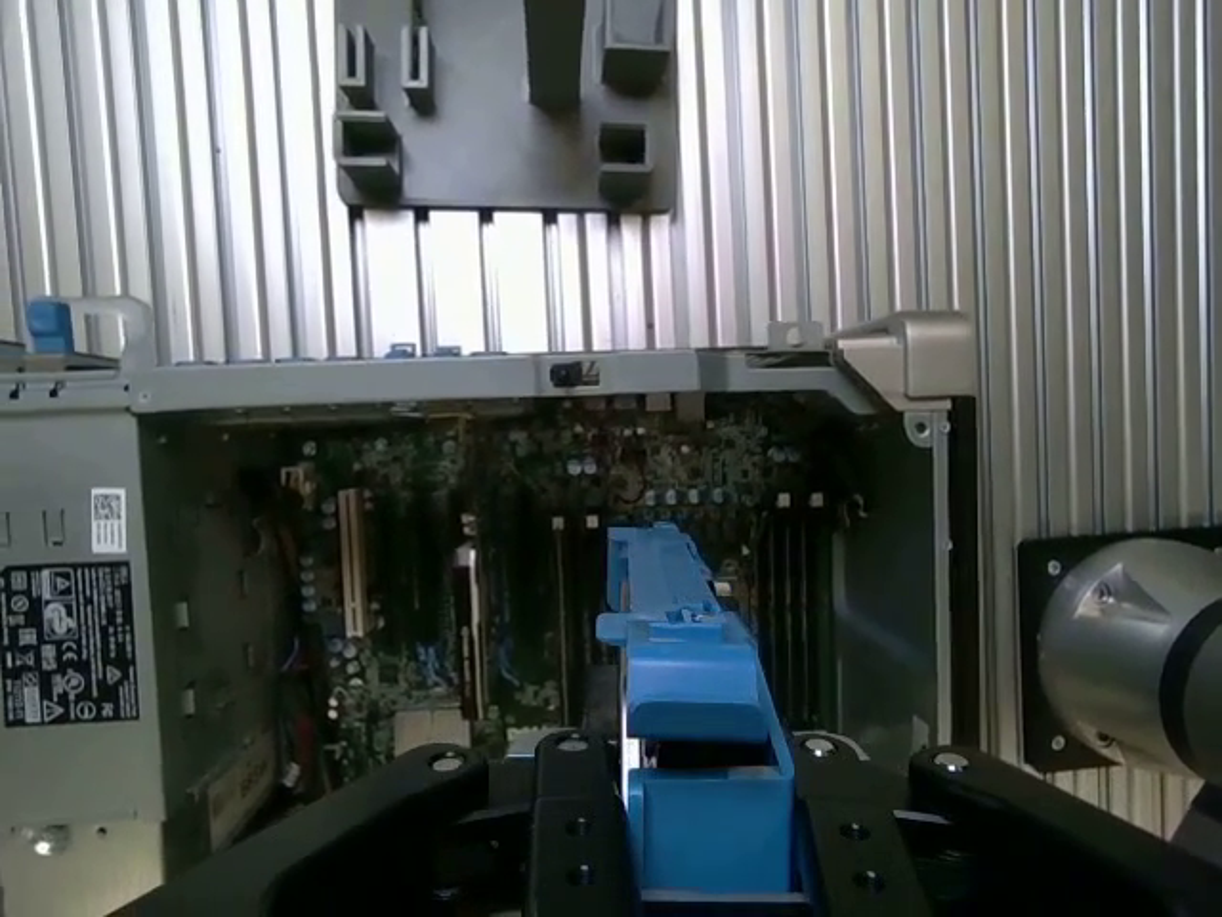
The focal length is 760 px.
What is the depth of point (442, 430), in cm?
44.8
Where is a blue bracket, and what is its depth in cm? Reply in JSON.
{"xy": [711, 830], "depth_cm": 10.3}
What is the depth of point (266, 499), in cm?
41.1
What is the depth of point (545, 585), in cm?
45.2
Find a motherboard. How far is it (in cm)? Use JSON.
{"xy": [405, 574], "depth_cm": 44.9}
